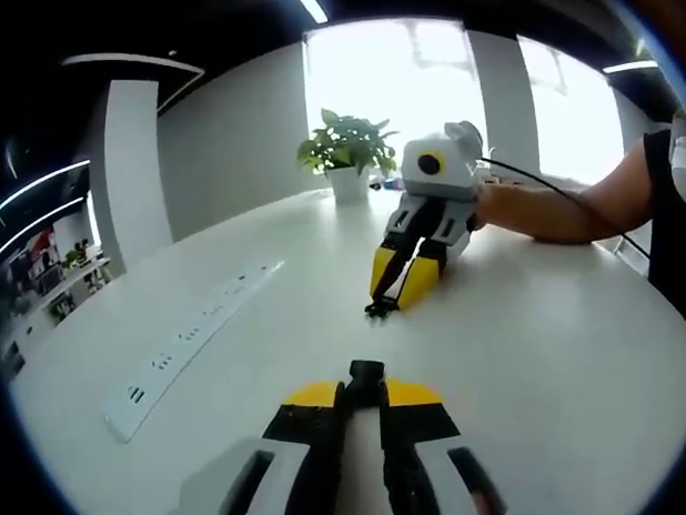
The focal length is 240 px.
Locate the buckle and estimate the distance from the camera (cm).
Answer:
(366, 375), 12.2 cm

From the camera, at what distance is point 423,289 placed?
185 millimetres

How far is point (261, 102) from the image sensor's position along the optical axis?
202.8 cm

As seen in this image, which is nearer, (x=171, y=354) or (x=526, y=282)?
(x=171, y=354)

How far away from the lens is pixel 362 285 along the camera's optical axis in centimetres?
23.8

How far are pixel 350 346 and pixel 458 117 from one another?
7.974 feet

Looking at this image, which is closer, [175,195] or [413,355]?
[413,355]

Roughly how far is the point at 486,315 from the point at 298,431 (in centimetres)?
16.6

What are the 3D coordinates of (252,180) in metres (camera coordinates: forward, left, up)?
(2.352, 0.993, 0.852)

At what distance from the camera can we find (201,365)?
0.145m

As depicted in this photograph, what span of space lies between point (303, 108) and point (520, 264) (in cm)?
242.9

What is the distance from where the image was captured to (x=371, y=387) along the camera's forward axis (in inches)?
4.49

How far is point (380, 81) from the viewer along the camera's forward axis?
72.56 inches

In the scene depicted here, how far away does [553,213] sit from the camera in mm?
243

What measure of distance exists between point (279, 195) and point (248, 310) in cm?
235.2

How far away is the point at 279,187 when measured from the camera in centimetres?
234.5

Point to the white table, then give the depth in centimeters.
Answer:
(523,337), 12.7 centimeters

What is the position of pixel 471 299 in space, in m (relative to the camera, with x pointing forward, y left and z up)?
(0.186, -0.115, -0.036)

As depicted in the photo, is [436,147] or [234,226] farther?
[234,226]
